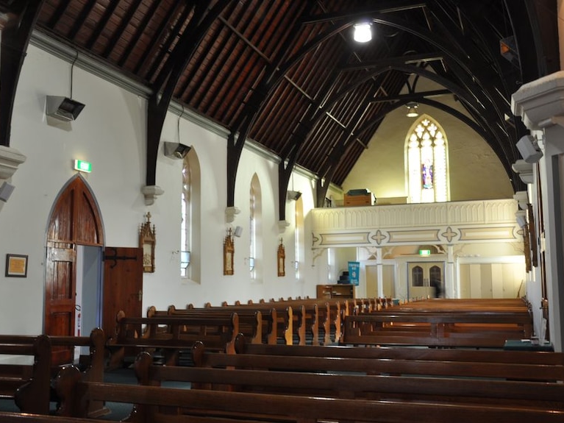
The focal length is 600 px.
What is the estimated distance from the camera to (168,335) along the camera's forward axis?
8.77 m

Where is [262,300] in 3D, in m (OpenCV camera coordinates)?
(-0.49, 2.19, 14.89)

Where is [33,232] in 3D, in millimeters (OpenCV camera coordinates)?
(-3454, 286, 8482)

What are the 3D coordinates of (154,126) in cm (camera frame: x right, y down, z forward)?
(-237, -157, 1128)

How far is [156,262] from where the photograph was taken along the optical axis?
1139 centimetres

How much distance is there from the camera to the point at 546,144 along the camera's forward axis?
4339 mm

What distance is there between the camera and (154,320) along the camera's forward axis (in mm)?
7806

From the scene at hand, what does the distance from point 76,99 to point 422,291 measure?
15627 mm

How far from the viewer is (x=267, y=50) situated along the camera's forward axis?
13.9m

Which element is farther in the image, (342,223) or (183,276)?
(342,223)

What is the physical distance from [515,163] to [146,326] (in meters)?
5.88

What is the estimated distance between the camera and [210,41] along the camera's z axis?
12025 mm

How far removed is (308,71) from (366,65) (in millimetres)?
1525

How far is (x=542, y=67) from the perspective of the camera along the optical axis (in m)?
4.52

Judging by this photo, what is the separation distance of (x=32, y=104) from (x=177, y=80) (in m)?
3.18

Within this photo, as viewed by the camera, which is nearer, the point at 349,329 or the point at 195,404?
the point at 195,404

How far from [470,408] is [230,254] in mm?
12010

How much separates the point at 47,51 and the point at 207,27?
10.1 feet

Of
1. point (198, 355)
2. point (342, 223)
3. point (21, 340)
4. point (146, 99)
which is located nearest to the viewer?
point (198, 355)

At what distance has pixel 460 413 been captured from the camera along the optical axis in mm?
2364

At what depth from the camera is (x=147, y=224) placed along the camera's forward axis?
11.1 meters

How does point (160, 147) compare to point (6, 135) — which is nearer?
point (6, 135)

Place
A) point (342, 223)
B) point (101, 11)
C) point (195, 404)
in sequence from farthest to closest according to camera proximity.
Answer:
1. point (342, 223)
2. point (101, 11)
3. point (195, 404)
